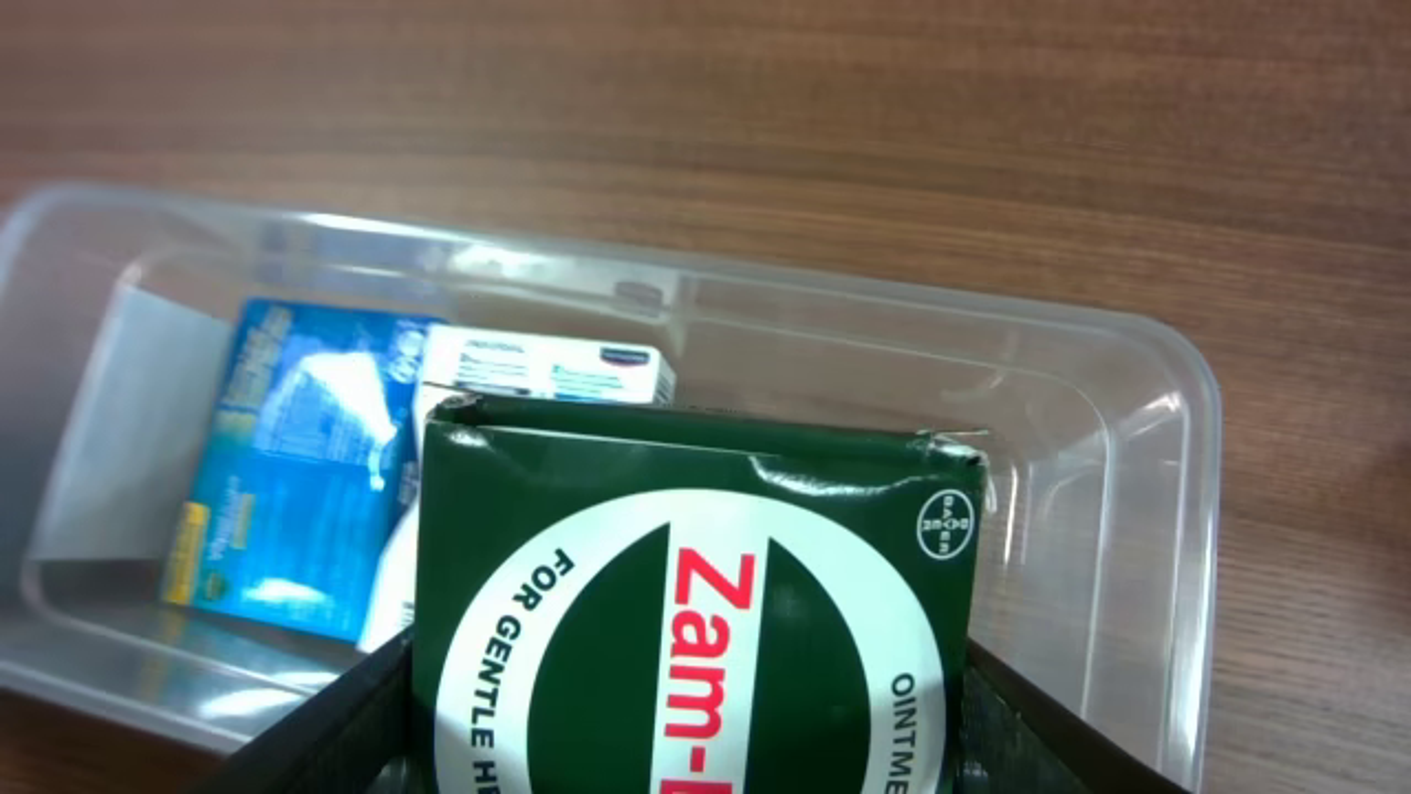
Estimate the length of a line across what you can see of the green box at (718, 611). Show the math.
True size ≈ 5.8 cm
Opposite edges: (417, 591), (965, 628)
Apparent size = √((965 − 417)² + (628 − 591)²) = 549 px
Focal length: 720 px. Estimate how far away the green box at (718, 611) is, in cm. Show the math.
Depth = focal length × true size ÷ apparent size = 720 × 5.8 ÷ 549 = 7.6 cm
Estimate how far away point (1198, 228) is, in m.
0.25
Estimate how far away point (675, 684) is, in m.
0.07
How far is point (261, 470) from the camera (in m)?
0.24
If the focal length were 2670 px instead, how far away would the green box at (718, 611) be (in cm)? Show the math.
Depth = focal length × true size ÷ apparent size = 2670 × 5.8 ÷ 549 = 28.2 cm
